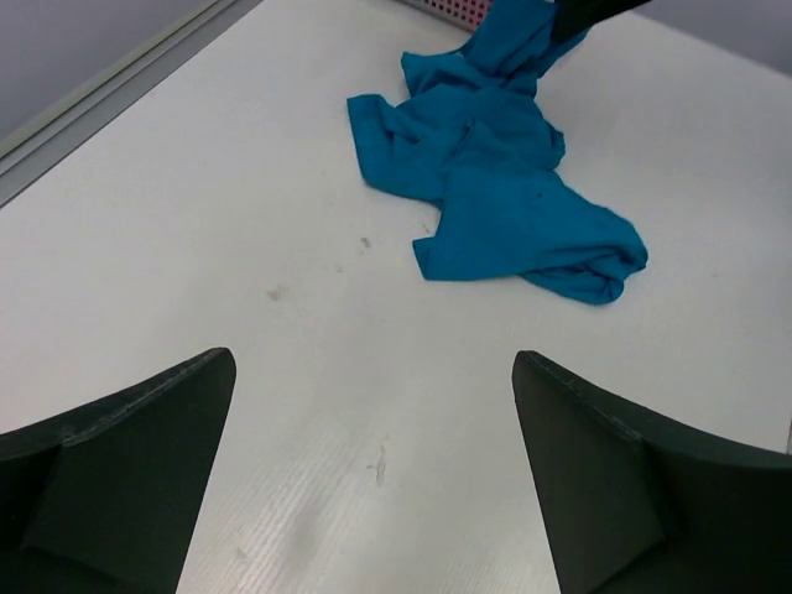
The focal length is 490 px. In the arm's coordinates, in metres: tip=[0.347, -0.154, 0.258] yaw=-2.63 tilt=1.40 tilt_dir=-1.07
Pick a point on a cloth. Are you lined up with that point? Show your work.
Cloth: pixel (468, 147)
Going straight down, the gripper lands at: (357, 486)
Error right in the image ~ 0.089 m
Error up in the image ~ 0.285 m
Image right, in the arm's axes = (cos(yaw), sin(yaw)) = (cos(-2.63), sin(-2.63)) = (-0.872, -0.490)
Image up, in the arm's axes = (-sin(yaw), cos(yaw)) = (0.490, -0.872)
Move = error right * image right + error up * image up = 0.089 * (-0.872, -0.490) + 0.285 * (0.490, -0.872) = (0.062, -0.292) m
Target = tip + move = (0.347, -0.154) + (0.062, -0.292) = (0.409, -0.446) m
Distance to move = sqrt(0.062**2 + (-0.292)**2) = 0.299 m
Lined up (within 0.02 m)? 0.299 >= 0.02, so no
